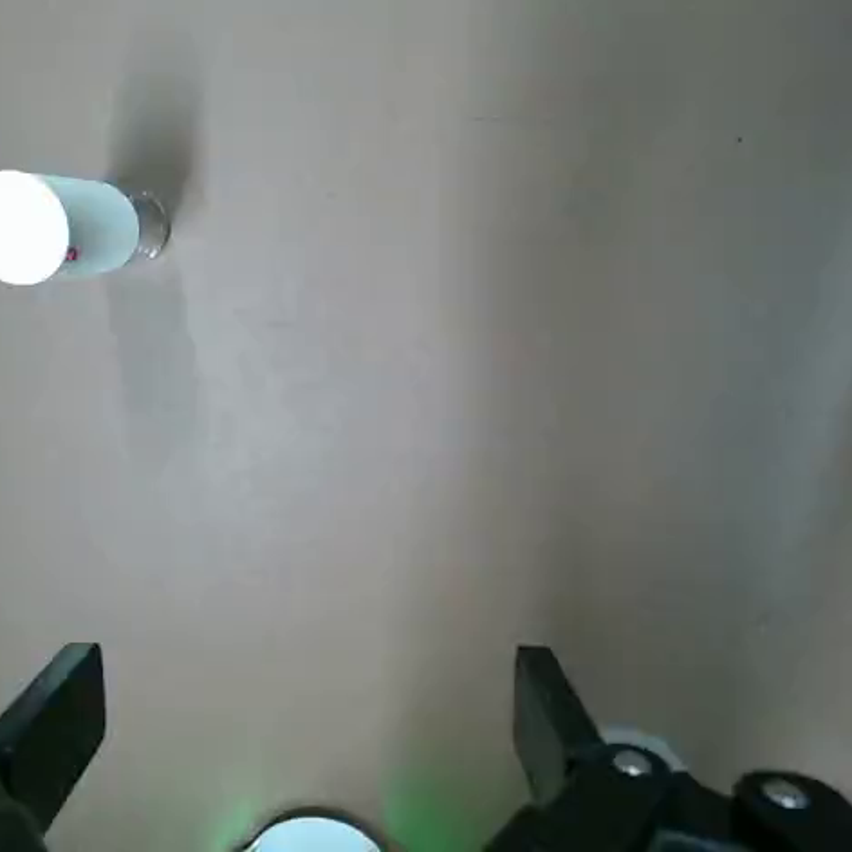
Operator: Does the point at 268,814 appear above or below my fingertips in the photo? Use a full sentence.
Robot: The point at 268,814 appears below the fingertips in the photo.
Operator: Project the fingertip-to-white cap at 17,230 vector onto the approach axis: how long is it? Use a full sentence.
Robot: Projected onto the approach axis, the distance from the fingertips to the white cap at 17,230 comes to 0.233 m.
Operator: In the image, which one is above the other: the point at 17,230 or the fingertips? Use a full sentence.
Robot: In the image, the point at 17,230 is above the fingertips.
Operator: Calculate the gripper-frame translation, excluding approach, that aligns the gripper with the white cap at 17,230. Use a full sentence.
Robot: Depth aside, aligning with the white cap at 17,230 needs a move of 0.175 m to the left and 0.129 m up.
